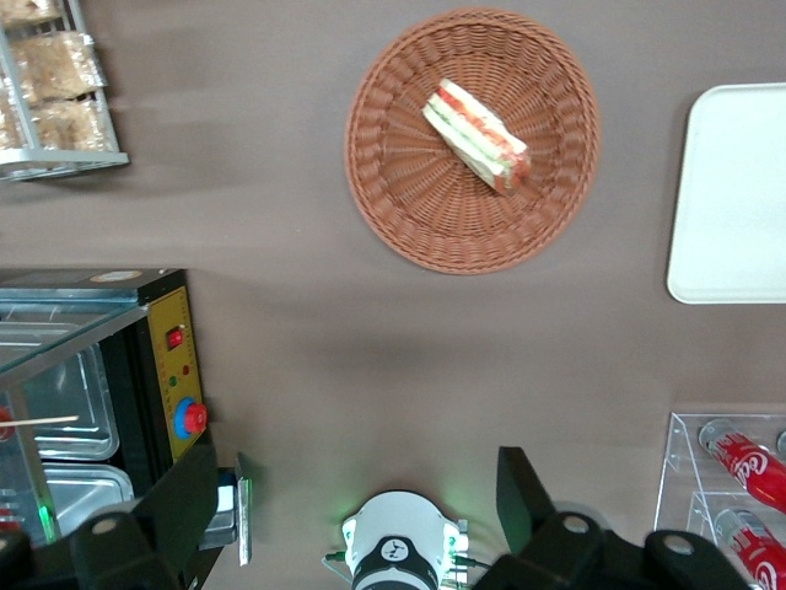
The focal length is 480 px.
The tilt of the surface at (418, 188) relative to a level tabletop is 6 degrees.
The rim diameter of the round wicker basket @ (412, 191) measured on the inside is 27.9 centimetres.
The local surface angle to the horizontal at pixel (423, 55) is 51 degrees.
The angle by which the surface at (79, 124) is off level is 21 degrees.
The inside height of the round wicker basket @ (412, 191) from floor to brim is 4.6 centimetres.
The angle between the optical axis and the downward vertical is 16 degrees.
